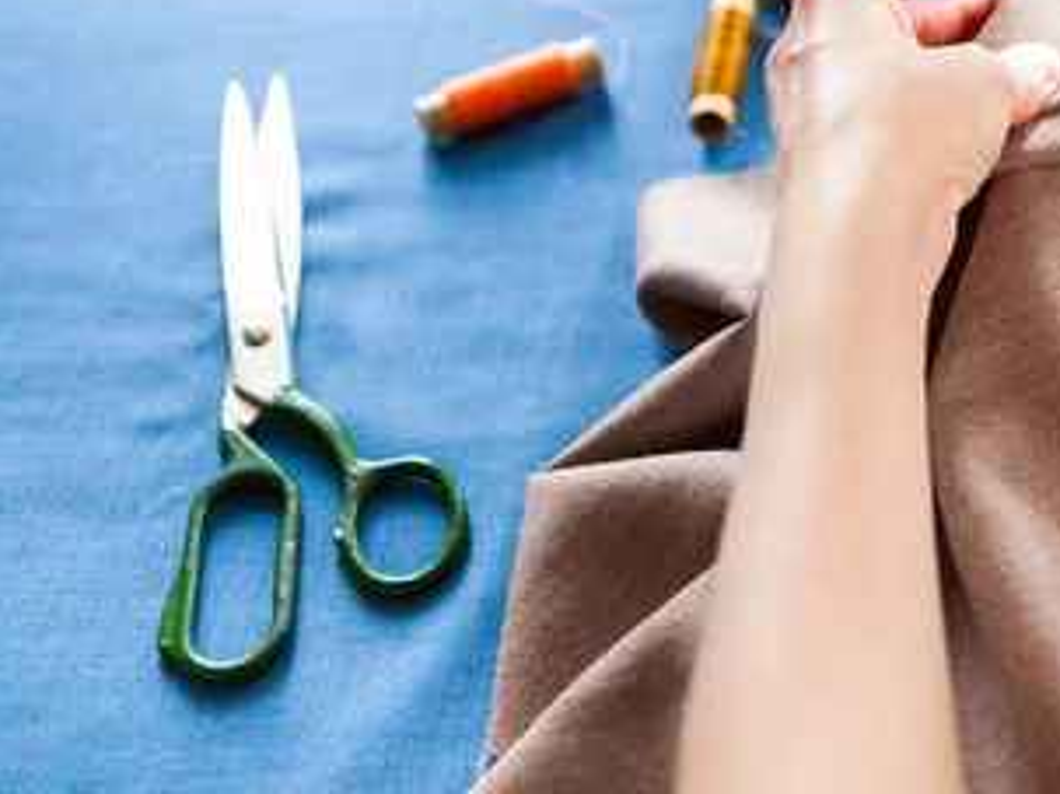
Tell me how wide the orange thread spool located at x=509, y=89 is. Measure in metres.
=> 0.016 m.
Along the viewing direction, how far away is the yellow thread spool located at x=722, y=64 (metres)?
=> 0.931 m.
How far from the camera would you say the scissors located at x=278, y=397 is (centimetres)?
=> 84.6 cm.
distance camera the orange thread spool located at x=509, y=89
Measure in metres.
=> 0.921 m.
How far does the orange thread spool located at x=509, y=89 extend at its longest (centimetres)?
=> 5.4 cm.
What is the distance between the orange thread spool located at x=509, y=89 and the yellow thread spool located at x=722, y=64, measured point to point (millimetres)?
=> 61 mm.
